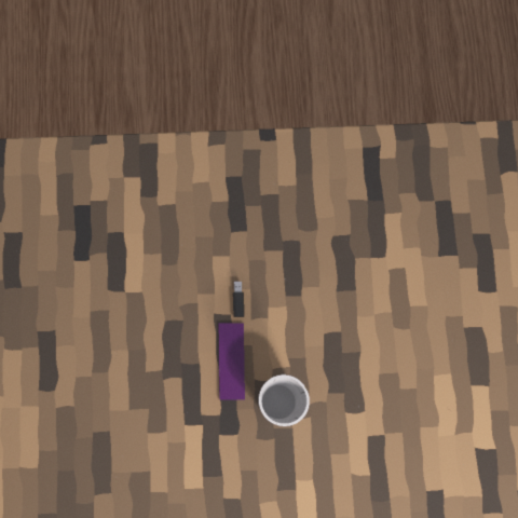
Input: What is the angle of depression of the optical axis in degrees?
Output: Approx. 78°
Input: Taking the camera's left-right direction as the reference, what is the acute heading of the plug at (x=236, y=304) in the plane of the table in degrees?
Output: Approx. 88°
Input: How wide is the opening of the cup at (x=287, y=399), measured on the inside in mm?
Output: Approx. 47 mm
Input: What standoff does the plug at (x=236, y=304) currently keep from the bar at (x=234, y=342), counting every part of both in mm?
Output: Approx. 7 mm
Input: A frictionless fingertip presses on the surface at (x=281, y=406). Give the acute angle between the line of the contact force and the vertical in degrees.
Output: Approx. 0°
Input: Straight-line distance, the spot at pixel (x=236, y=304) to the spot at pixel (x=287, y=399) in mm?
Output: Approx. 119 mm
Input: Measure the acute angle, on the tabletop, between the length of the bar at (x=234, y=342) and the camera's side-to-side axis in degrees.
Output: Approx. 89°
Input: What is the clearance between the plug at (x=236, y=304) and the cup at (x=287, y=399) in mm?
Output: Approx. 80 mm
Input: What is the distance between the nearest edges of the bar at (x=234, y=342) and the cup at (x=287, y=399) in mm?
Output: Approx. 16 mm
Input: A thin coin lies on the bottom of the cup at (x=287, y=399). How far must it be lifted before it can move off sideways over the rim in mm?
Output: Approx. 61 mm
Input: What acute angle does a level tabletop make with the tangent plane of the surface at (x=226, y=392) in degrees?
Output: Approx. 0°
